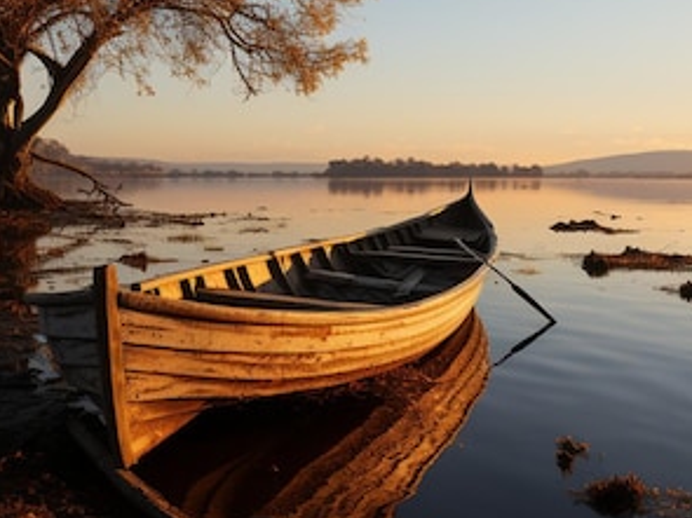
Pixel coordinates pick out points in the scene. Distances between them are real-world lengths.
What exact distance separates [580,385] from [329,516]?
557cm

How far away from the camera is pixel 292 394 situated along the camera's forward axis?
26.4 feet

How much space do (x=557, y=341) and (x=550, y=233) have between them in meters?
21.7

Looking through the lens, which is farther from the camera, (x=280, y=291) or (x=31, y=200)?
(x=31, y=200)

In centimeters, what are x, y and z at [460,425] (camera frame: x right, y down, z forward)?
(137, 199, 869)

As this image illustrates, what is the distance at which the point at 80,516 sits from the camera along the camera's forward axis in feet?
17.9

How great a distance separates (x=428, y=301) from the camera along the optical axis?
9.78 metres

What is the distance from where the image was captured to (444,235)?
61.5 feet

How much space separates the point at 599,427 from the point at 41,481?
615cm

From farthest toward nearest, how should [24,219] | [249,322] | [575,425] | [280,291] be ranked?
[24,219] > [280,291] > [575,425] > [249,322]

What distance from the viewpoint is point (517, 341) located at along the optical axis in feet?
43.5

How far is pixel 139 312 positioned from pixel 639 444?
5712 millimetres

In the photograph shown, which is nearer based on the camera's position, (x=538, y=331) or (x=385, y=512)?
(x=385, y=512)

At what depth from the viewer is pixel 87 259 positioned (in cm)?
2016

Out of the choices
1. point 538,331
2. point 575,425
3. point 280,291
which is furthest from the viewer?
point 538,331

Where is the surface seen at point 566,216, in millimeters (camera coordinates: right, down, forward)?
(13801, -2620, 45731)

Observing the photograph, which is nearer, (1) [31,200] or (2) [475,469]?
(2) [475,469]

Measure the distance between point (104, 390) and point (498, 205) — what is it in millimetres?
57548

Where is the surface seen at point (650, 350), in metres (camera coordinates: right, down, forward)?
(5.19, 1.56, 12.42)

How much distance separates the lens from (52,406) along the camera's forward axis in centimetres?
773

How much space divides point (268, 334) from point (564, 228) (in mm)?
31019

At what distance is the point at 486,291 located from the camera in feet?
60.5

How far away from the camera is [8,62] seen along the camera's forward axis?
24.3 metres
